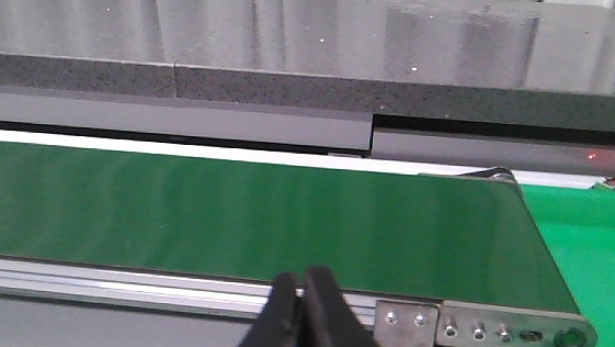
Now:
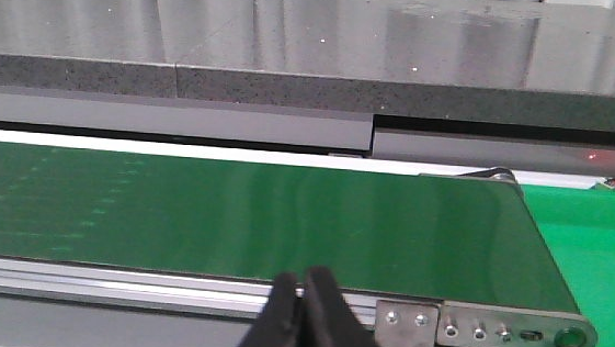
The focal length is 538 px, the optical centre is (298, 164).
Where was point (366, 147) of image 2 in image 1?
[366, 147]
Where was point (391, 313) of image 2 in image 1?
[391, 313]
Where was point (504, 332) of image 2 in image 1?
[504, 332]
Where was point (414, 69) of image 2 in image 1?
[414, 69]
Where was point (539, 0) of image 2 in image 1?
[539, 0]
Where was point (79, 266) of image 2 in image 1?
[77, 266]
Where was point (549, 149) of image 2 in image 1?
[549, 149]
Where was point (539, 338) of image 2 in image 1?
[539, 339]
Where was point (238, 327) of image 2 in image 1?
[238, 327]
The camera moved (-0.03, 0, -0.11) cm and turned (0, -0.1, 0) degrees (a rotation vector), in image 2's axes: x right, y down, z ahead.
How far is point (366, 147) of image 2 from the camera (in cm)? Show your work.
Same point in image 1: (366, 147)
Lens distortion: small
Corrected for the turn = (366, 147) rotated by (0, 0.1, 0) degrees = (367, 147)
Parallax in x = 367 − 366 = 1 px, too small to triangulate
Depth by eye ≈ 62.3 cm
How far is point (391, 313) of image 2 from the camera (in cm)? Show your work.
Same point in image 1: (391, 313)
Lens distortion: small
Corrected for the turn = (391, 313) rotated by (0, 0.1, 0) degrees = (392, 313)
Parallax in x = 392 − 391 = 1 px, too small to triangulate
Depth by eye ≈ 29.9 cm
